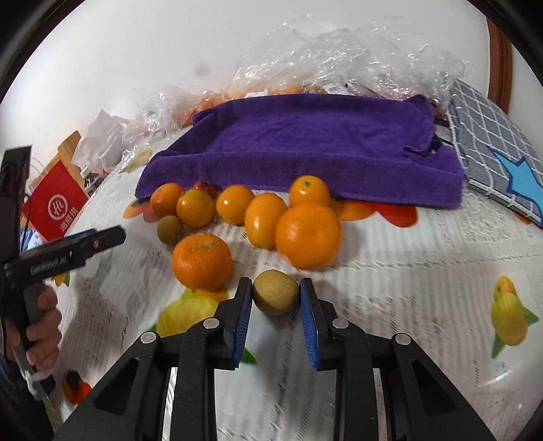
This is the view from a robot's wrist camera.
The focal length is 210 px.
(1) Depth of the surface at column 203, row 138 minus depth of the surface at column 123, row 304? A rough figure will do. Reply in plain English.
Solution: In this image, the surface at column 203, row 138 is behind the surface at column 123, row 304 by roughly 6 inches.
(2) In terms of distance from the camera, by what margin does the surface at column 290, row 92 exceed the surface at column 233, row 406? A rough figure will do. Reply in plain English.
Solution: The surface at column 290, row 92 is farther from the camera than the surface at column 233, row 406 by 10 inches.
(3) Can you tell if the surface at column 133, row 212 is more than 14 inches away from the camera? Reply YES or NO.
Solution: NO
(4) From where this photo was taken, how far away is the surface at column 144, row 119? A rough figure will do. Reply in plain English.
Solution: In camera coordinates, the surface at column 144, row 119 has a depth of 13 inches.
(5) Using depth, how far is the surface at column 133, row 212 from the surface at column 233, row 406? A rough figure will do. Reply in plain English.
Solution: The distance of the surface at column 133, row 212 from the surface at column 233, row 406 is about 9 inches.
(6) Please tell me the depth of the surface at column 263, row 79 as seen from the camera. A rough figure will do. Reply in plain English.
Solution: Measured from the camera, the surface at column 263, row 79 is 14 inches away.
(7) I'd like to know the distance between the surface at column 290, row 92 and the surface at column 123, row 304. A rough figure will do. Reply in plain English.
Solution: The straight-line distance between the surface at column 290, row 92 and the surface at column 123, row 304 is 16 inches.
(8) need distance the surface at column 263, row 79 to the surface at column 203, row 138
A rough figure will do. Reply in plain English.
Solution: Measured in 3D, the distance from the surface at column 263, row 79 to the surface at column 203, row 138 is 8 inches.
